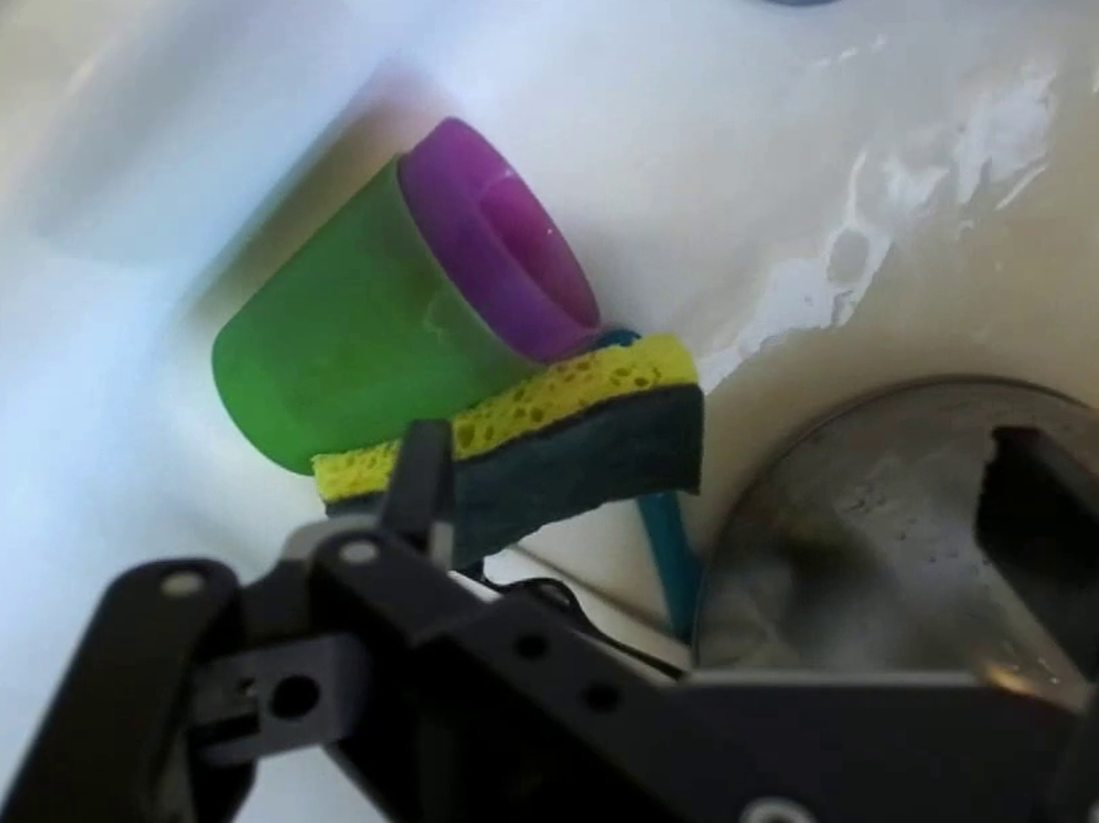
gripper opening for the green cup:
6 cm.
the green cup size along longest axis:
11 cm.
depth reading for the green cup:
27 cm.
